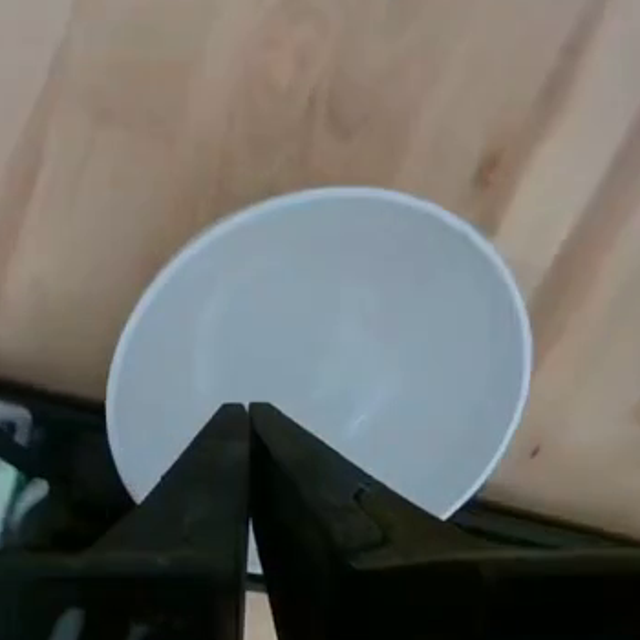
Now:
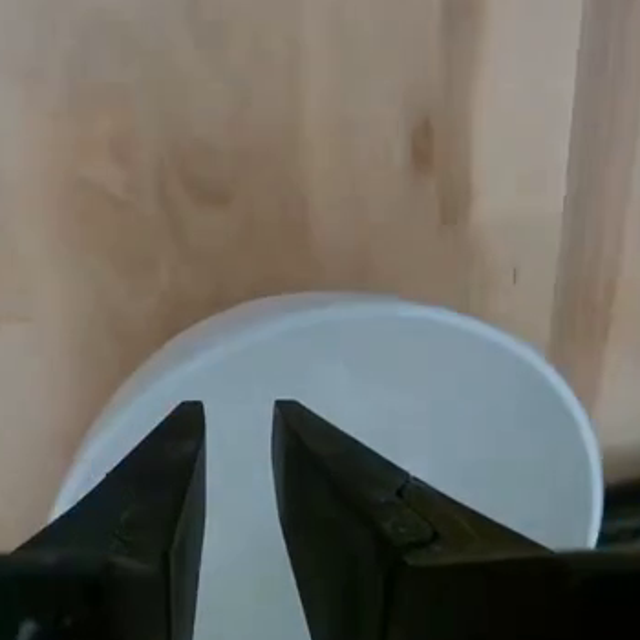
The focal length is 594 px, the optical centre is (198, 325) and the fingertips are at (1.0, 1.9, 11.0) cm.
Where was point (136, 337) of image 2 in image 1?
[232, 194]
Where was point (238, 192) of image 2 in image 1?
[359, 136]
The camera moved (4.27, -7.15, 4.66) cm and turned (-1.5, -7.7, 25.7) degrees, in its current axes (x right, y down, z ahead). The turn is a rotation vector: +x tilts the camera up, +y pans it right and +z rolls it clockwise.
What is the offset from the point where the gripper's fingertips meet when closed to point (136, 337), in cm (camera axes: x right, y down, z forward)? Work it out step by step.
Same point in image 1: (232, 194)
Lens distortion: small
Corrected for the turn = (232, 194) rotated by (1.5, 7.7, -25.7) degrees = (246, 157)
Shift in y = 157 − 337 = -180 px
Pixels from centre = 157 − 325 = -168 px
Depth = (focal length × move down − pixels from centre × move ahead) ÷ shift = (594 × (-7.15) − (-168) × 4.66) ÷ (-180) = (-4247.1 − (-782.88)) ÷ (-180) = -3464.22 ÷ (-180) = 19.2 cm
Right of the camera = (x − centre x) × depth ÷ focal length = (136 − 198) × 19.2 ÷ 594 = -2.0 cm
Down from the camera = (y − centre y) × depth ÷ focal length = (337 − 325) × 19.2 ÷ 594 = 0.4 cm
Offset = (right, down, depth) − fingertips = (-2.0, 0.4, 19.2) − (1.0, 1.9, 11.0) = (-3.0, -1.5, 8.2) cm
Between the fingers? no
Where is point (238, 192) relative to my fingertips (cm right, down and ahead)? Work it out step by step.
Same point in image 1: (359, 136)
Lens distortion: small
Corrected for the turn = (359, 136) rotated by (1.5, 7.7, -25.7) degrees = (339, 40)
Shift in y = 40 − 192 = -152 px
Pixels from centre = 40 − 325 = -285 px
Depth = (focal length × move down − pixels from centre × move ahead) ÷ shift = (594 × (-7.15) − (-285) × 4.66) ÷ (-152) = (-4247.1 − (-1328.1)) ÷ (-152) = -2919 ÷ (-152) = 19.2 cm
Right of the camera = (x − centre x) × depth ÷ focal length = (238 − 198) × 19.2 ÷ 594 = 1.3 cm
Down from the camera = (y − centre y) × depth ÷ focal length = (192 − 325) × 19.2 ÷ 594 = -4.3 cm
Offset = (right, down, depth) − fingertips = (1.3, -4.3, 19.2) − (1.0, 1.9, 11.0) = (0.3, -6.2, 8.2) cm
Between the fingers? no
